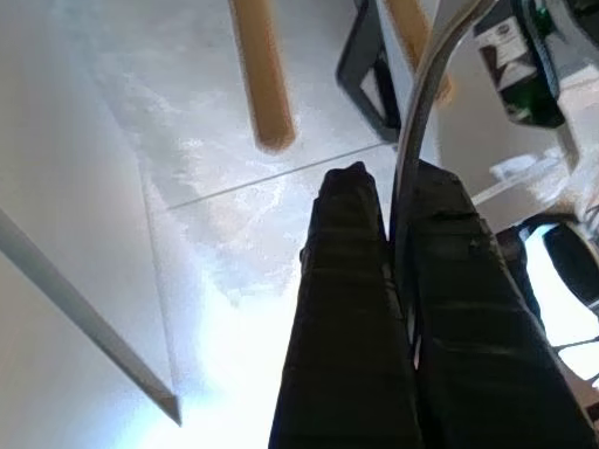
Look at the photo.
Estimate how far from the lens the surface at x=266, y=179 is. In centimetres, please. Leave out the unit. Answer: 119.3
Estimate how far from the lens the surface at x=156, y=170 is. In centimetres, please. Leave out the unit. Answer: 112.3
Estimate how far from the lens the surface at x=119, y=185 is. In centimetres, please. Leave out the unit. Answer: 86.0
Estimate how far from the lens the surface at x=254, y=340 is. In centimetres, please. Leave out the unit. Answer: 159.6
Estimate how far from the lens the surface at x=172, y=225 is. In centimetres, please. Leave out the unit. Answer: 114.3
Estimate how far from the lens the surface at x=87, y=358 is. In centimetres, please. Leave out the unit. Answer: 57.0
